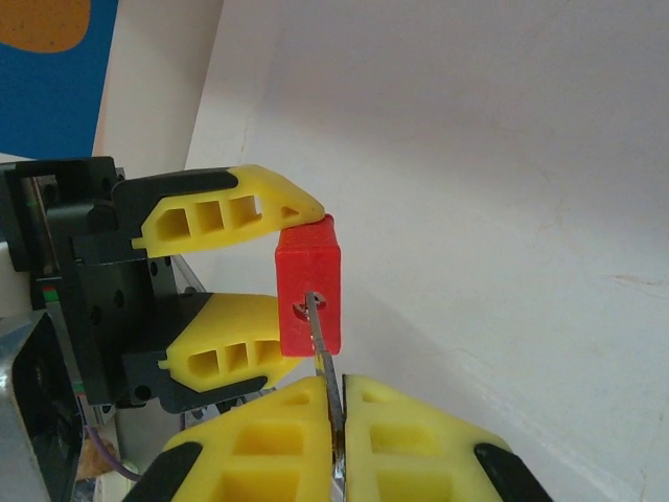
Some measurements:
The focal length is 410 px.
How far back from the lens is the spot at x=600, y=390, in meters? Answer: About 0.184m from the camera.
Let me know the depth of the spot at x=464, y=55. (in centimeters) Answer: 26.1cm.
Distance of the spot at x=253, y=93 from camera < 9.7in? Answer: No
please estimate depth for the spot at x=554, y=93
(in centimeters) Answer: Estimated at 21.4cm.
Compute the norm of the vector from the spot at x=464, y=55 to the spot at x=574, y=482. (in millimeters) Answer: 244mm or so.
